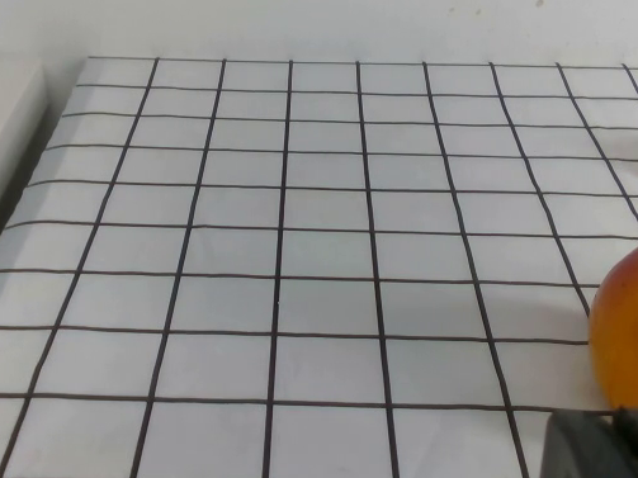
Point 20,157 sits 535 millimetres from the camera.
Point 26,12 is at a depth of 583 millimetres.
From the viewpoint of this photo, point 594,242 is 446 millimetres away.
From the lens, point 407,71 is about 614 millimetres away.
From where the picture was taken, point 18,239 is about 428 millimetres away.
